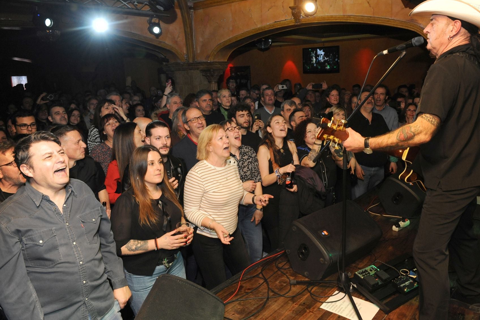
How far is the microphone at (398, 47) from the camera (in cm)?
181.4
